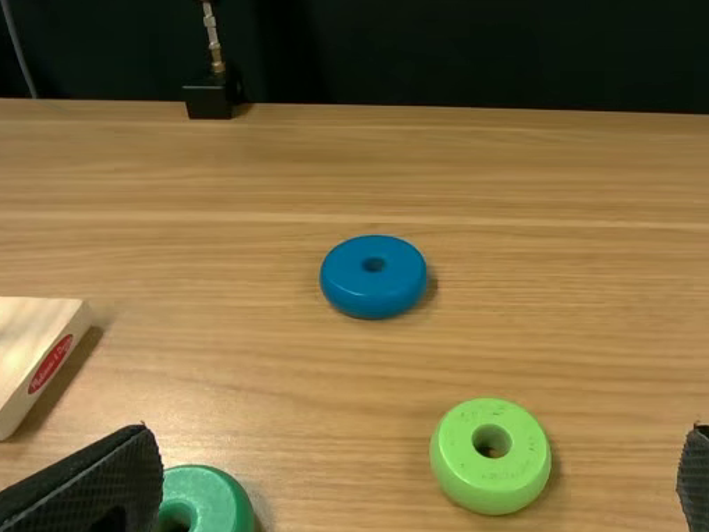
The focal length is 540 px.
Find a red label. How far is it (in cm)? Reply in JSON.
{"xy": [53, 361], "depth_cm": 28.2}
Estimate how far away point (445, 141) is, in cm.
53.3
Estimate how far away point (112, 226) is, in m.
0.406
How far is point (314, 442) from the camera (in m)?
0.260
